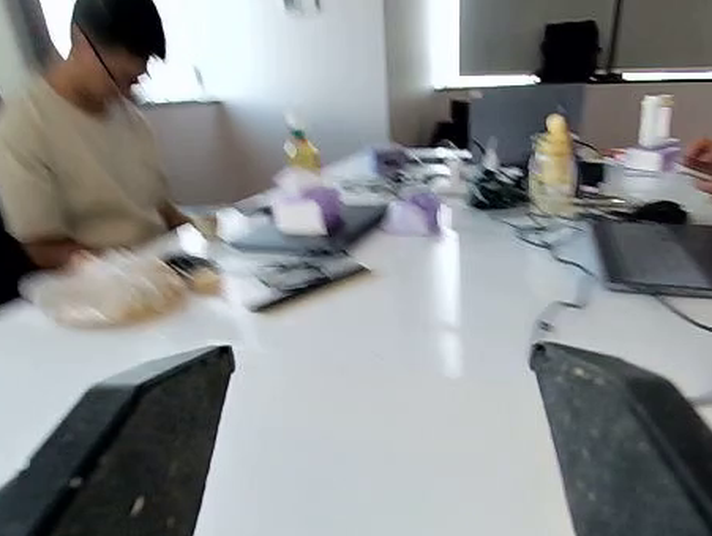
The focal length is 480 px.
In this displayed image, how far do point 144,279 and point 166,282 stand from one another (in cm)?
2.8

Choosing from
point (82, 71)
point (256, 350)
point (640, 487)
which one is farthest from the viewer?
point (82, 71)

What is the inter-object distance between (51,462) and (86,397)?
0.011 metres

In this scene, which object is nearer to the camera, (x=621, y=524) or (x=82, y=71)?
(x=621, y=524)

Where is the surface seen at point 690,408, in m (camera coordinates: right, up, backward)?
(0.046, -0.019, -0.060)

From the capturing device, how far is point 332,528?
296 millimetres

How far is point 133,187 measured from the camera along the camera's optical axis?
1243mm

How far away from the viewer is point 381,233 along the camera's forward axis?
3.137ft

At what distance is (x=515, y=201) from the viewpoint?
3.496 feet

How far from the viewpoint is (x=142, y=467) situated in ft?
0.224

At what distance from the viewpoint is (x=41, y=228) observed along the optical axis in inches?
43.50

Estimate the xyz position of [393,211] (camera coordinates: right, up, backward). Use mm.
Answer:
(75, 110, -961)

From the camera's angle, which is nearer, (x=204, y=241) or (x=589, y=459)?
(x=589, y=459)

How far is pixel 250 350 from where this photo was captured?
54.3 centimetres

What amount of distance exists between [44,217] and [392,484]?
1066mm

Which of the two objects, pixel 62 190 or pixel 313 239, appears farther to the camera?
pixel 62 190

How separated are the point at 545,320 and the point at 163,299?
0.490 m

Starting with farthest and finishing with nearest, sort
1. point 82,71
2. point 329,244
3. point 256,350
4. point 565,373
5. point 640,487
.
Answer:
point 82,71
point 329,244
point 256,350
point 565,373
point 640,487

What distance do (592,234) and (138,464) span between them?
862 mm

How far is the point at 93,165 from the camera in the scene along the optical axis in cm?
116.6

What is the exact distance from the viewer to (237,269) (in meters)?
0.787

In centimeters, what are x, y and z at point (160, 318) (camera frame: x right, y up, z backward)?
(-25.3, -6.8, -64.5)
